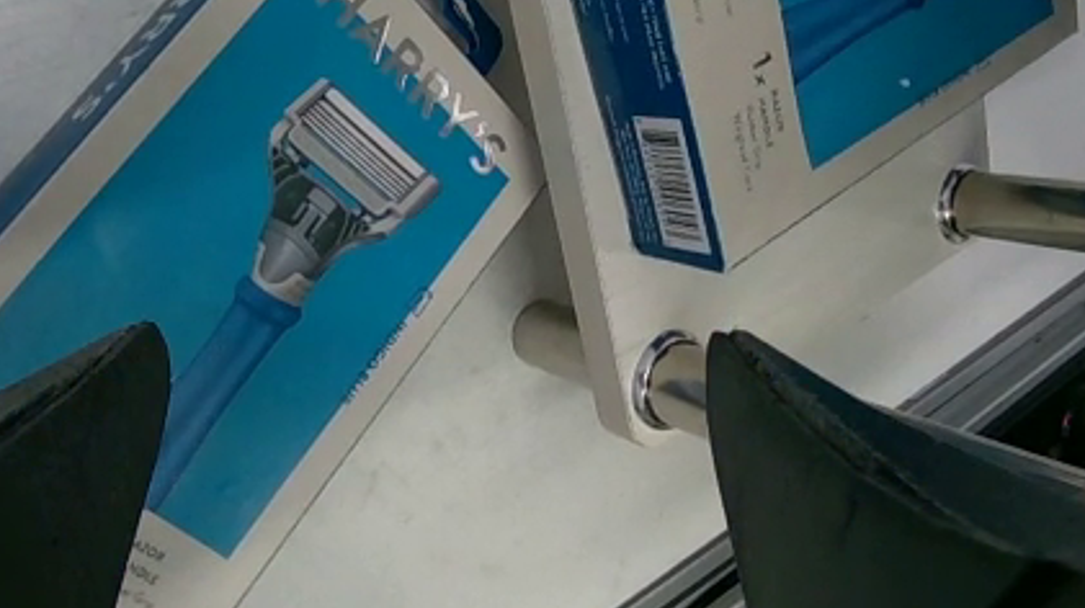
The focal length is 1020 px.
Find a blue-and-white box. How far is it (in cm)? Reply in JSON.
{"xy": [287, 179], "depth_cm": 26.3}
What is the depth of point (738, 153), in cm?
26.9
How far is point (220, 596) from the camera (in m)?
0.270
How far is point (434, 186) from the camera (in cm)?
28.7
